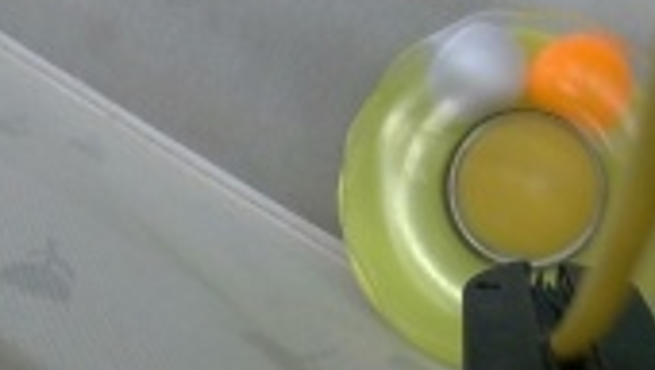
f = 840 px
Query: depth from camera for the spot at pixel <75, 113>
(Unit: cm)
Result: 27.8
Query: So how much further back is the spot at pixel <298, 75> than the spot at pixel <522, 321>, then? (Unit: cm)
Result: 17.1
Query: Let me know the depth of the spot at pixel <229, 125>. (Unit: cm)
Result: 27.6
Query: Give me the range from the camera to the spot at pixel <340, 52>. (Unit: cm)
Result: 26.8
